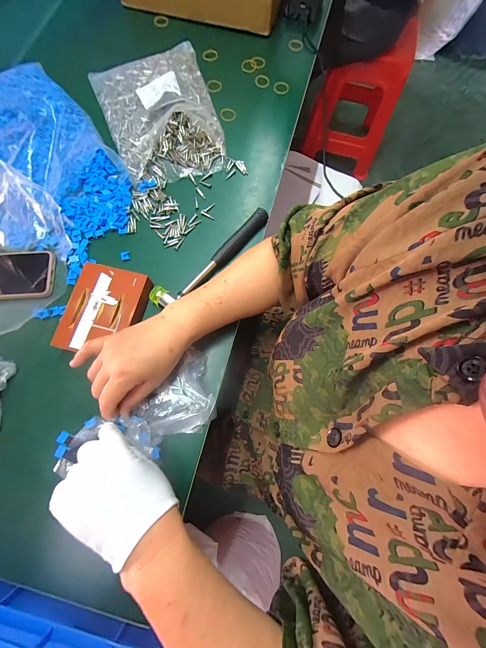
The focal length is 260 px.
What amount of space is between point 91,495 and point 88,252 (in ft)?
1.204

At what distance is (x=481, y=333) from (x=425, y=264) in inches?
2.14

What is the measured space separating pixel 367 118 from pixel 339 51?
2.395 ft

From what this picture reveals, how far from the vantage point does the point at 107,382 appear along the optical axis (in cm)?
30.3

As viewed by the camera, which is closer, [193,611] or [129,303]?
[193,611]

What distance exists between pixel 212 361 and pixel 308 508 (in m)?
0.229

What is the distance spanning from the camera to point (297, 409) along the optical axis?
27.4cm

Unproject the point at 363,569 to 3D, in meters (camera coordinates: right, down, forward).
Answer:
(0.088, 0.180, 0.184)

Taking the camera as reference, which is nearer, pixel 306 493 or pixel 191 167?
pixel 306 493

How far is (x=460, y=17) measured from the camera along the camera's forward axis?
65.70 inches

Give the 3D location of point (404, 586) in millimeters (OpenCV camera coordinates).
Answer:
(104, 169, 161)

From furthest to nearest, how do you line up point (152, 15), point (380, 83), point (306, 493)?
point (380, 83) > point (152, 15) > point (306, 493)

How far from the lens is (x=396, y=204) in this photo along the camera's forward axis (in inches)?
8.58

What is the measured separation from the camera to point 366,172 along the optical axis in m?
1.438

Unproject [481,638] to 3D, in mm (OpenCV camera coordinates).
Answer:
(124, 163, 129)

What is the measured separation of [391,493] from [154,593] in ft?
0.732

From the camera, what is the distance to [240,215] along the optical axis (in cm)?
47.6

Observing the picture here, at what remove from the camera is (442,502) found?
14.5 cm

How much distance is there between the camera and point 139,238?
0.457 meters

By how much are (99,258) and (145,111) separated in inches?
11.38

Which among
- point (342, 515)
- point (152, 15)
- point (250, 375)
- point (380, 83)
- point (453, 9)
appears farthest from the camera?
point (453, 9)

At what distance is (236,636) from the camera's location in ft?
0.727

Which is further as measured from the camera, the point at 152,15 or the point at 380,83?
the point at 380,83
